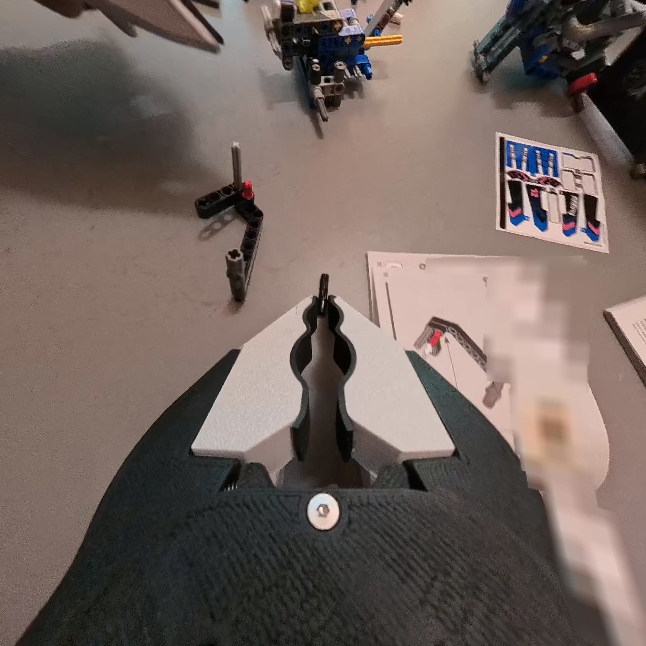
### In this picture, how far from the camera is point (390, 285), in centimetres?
15.8 centimetres

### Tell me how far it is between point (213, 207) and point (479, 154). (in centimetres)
18.8 centimetres

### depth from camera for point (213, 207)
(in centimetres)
14.6 centimetres

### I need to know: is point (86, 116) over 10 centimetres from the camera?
Yes

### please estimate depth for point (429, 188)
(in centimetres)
18.4 centimetres

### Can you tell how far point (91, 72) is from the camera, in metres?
0.185 metres

